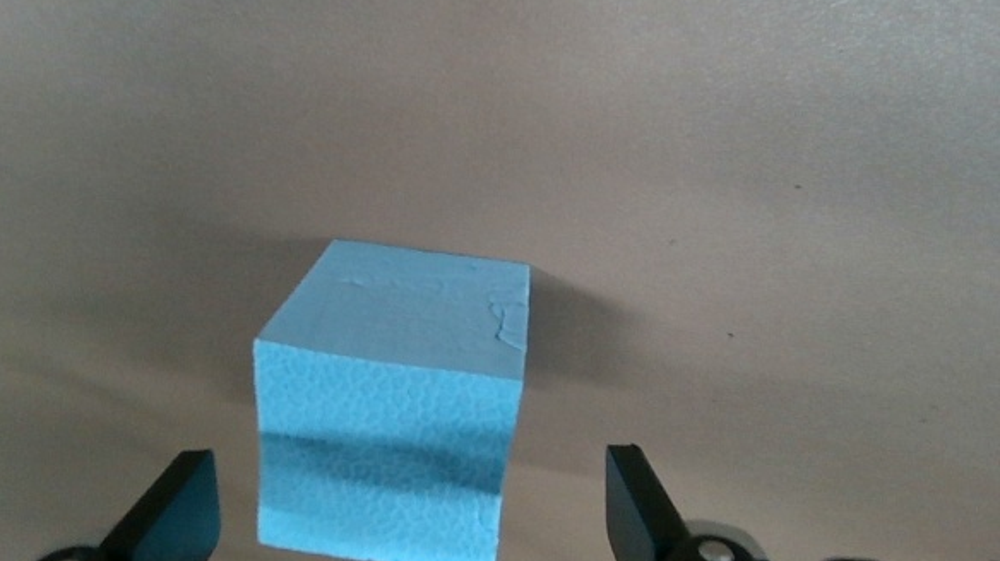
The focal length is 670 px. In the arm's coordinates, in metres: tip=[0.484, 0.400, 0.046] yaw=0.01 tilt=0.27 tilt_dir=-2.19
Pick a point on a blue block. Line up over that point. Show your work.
Blue block: at (391, 433)
Where the gripper would land: (412, 462)
Error right in the image ≈ -0.002 m
Error up in the image ≈ 0.018 m
Image right, in the arm's axes = (cos(yaw), sin(yaw)) = (cos(0.01), sin(0.01)) = (1.000, 0.010)
Image up, in the arm's axes = (-sin(yaw), cos(yaw)) = (-0.010, 1.000)
Move = error right × image right + error up × image up = -0.002 × (1.000, 0.010) + 0.018 × (-0.010, 1.000) = (-0.002, 0.018) m
Goal = tip + move = (0.484, 0.400) + (-0.002, 0.018) = (0.482, 0.418) m
Length of the move = √((-0.002)² + 0.018²) = 0.018 m
Lined up before the move (within 0.02 m)? 0.018 < 0.02, so yes
